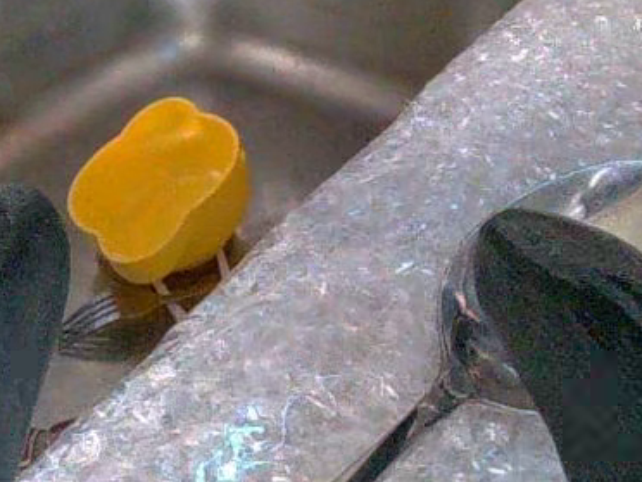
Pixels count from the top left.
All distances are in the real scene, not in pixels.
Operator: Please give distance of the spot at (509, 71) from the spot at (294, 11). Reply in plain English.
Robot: approx 0.328 m
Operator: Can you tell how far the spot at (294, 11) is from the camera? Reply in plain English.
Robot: Close to 0.523 m.
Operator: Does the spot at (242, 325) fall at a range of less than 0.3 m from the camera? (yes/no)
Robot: Yes.
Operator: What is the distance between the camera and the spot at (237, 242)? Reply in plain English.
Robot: Close to 0.422 m.
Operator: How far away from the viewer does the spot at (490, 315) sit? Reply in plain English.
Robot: About 0.108 m from the camera.
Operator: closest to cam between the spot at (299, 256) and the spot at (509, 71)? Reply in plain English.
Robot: Pretty sure it's the spot at (299, 256).
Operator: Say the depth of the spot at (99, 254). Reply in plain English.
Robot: Somewhere near 0.388 m.
